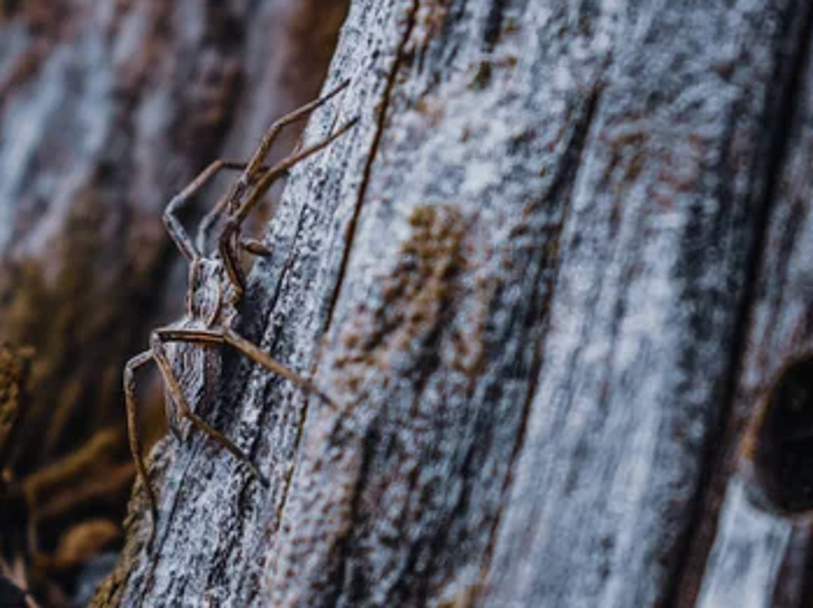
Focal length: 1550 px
Q1. How far is the brown spider at x=217, y=294 from where the picture was taken (inches)? Answer in JSON.
A1. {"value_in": 4.2}

Q2. is the camera less than 2.3 inches away from the surface at x=432, y=492
Answer in JSON.
A2. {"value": false}

Q3. depth of the surface at x=718, y=415
I need it in inches. Answer in JSON.
A3. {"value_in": 3.4}

Q4. How far off is the surface at x=779, y=317 from whoever took this picture (inches)? Answer in JSON.
A4. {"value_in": 3.4}

Q5. How far is it from the surface at x=779, y=317 over to the brown spider at x=217, y=294 (inches)? Answer in JSON.
A5. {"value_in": 1.5}

